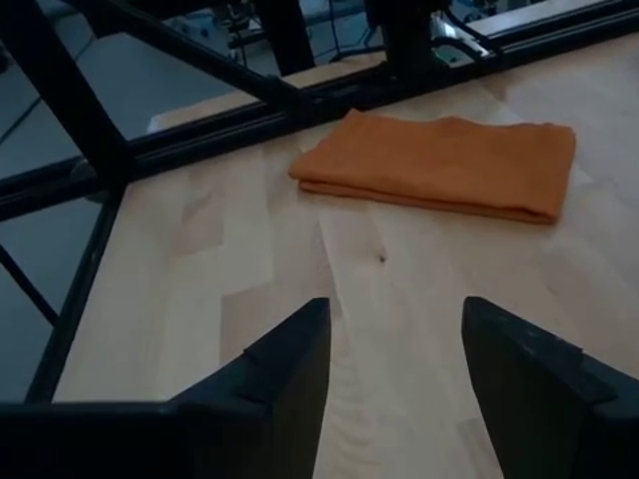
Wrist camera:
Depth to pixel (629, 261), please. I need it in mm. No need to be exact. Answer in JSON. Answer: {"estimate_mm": 259}
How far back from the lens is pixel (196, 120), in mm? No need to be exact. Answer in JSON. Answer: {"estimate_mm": 551}
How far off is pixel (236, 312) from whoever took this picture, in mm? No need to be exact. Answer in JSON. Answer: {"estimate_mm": 321}
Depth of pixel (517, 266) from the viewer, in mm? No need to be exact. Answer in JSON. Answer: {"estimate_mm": 281}
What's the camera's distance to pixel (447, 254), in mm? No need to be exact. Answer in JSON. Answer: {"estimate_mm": 306}
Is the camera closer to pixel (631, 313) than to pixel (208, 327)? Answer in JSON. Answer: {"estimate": true}
